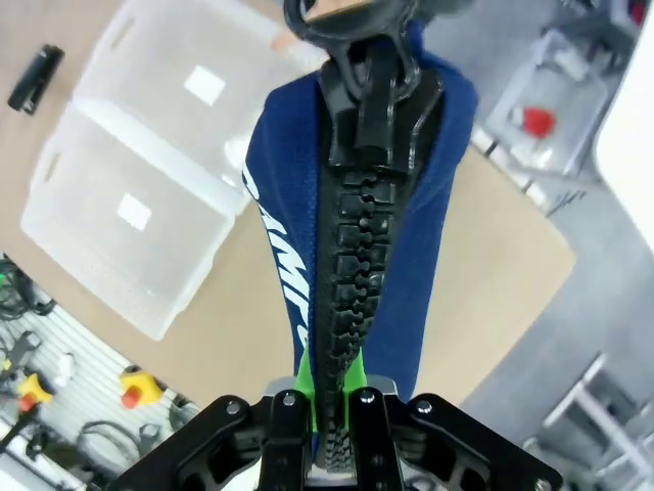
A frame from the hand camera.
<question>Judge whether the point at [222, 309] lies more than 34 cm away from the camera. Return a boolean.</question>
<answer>true</answer>
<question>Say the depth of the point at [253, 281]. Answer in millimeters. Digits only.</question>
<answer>527</answer>
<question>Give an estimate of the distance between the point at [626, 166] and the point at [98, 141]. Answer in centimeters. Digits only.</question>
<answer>87.8</answer>
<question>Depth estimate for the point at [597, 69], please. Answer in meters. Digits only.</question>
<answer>1.154</answer>
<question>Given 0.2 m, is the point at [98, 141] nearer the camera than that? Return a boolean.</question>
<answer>false</answer>
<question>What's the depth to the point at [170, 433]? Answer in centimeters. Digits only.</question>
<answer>74.2</answer>
